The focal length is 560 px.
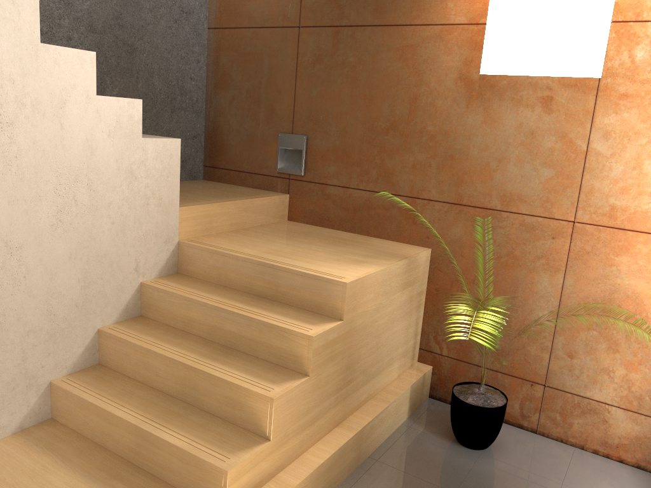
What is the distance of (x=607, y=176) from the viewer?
2.79m

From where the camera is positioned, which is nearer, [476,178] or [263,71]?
[476,178]

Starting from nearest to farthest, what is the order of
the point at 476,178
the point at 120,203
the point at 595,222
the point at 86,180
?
the point at 86,180
the point at 120,203
the point at 595,222
the point at 476,178

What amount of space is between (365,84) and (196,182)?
57.0 inches

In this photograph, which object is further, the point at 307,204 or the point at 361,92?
the point at 307,204

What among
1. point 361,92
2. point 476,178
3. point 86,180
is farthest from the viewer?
point 361,92

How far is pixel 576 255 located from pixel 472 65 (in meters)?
1.15

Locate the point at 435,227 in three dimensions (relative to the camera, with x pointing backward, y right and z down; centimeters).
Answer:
(-330, 65, -9)

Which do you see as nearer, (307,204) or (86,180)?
(86,180)

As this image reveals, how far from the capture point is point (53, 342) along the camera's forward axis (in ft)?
8.19

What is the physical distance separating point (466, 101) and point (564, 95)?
19.8 inches

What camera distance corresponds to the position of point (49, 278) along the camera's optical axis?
2.42 metres

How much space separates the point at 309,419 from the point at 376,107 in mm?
1886

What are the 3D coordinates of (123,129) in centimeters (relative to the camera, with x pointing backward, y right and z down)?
(-260, -94, -53)

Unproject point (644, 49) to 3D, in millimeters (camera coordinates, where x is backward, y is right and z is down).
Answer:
(-2628, 1489, -908)

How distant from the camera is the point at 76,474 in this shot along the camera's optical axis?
2.18 m

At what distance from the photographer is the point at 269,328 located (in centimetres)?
245

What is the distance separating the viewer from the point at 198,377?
2.37 m

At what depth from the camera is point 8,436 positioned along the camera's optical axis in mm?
2396

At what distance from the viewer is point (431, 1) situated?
3123 mm

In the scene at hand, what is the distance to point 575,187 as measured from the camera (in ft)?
9.42

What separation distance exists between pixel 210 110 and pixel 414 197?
170cm

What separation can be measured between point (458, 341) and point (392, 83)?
1570 mm
